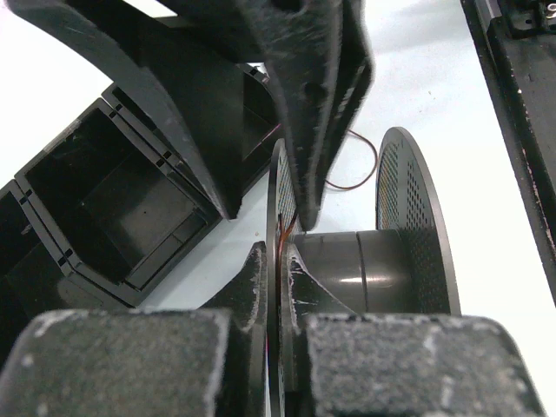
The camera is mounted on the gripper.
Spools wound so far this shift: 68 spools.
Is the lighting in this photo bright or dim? Bright
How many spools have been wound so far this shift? 68 spools have been wound so far this shift.
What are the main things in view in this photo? Spool, thin wire, black bins, gripper parts
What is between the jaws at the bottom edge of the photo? The rim of a round disc
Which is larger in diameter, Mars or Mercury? Mars
